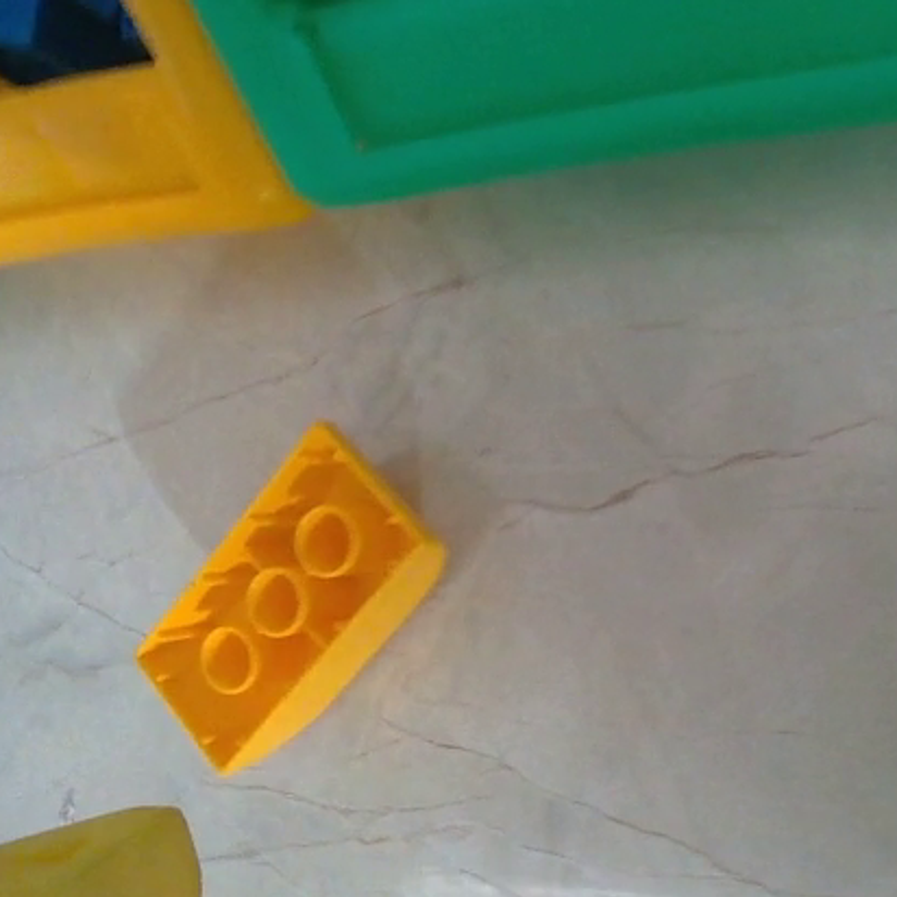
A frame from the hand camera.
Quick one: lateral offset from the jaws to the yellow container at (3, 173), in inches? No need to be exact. left by 4
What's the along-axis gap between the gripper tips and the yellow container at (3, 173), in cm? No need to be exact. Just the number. 10
